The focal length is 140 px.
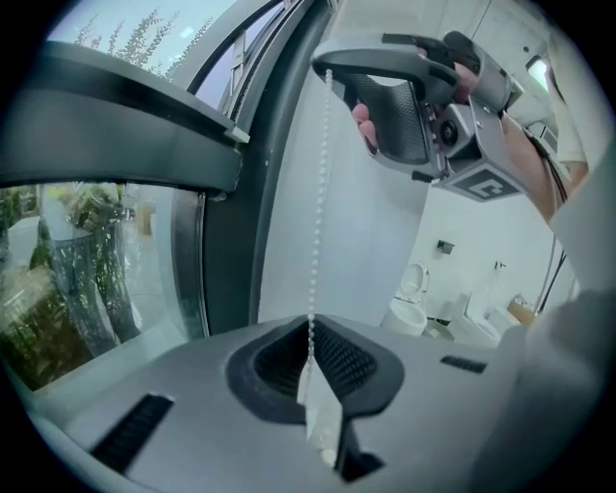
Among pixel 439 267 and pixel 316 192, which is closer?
pixel 316 192

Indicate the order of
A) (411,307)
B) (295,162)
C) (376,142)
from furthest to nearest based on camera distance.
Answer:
(411,307), (295,162), (376,142)

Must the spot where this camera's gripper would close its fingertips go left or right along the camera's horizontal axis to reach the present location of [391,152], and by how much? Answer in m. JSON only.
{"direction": "right", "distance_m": 0.057}

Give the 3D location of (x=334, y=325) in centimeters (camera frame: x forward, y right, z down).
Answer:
(8.7, 1.7, 5.3)

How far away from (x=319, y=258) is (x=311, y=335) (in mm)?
143

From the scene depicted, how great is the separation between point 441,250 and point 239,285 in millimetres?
2097

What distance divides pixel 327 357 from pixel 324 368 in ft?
0.038

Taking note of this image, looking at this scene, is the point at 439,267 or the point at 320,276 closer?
the point at 320,276

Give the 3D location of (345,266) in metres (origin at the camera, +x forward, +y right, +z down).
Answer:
(0.224, 0.057, 0.033)

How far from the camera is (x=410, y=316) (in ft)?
3.921

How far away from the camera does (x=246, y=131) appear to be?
169mm

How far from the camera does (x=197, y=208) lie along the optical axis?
24.0cm

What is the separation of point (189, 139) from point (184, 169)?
36 mm

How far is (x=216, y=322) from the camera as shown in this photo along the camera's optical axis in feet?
0.969

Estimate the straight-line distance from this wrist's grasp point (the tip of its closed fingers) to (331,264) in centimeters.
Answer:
12.5

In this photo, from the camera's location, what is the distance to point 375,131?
0.090 metres

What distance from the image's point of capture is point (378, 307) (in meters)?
0.221

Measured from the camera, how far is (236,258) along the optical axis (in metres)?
0.236

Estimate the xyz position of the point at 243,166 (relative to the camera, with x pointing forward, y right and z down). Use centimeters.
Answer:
(20.3, -10.5, -12.6)

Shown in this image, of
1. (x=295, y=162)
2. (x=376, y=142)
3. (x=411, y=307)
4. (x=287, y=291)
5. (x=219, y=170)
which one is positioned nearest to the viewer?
(x=376, y=142)

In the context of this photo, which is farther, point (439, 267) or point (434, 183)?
point (439, 267)

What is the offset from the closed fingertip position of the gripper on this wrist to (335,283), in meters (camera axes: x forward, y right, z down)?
(0.123, 0.036, 0.010)

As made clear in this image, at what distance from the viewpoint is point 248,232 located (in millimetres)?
219

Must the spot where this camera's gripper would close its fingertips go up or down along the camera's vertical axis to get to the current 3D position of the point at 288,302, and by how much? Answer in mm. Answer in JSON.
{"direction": "down", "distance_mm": 58}

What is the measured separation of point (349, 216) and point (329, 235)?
0.139 feet

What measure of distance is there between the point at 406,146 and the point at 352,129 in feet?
0.458

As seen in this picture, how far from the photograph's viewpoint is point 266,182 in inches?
7.80
